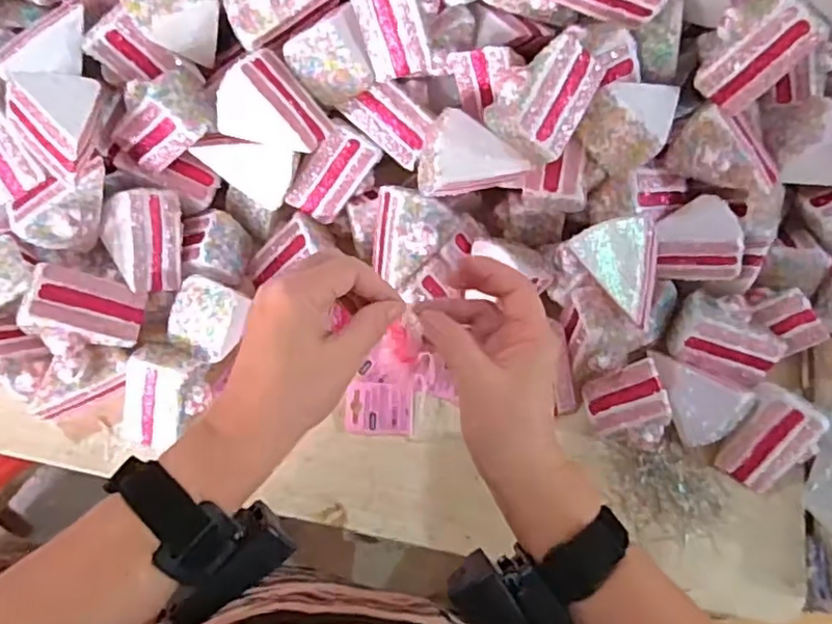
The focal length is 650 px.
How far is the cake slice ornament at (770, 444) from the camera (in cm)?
56.5
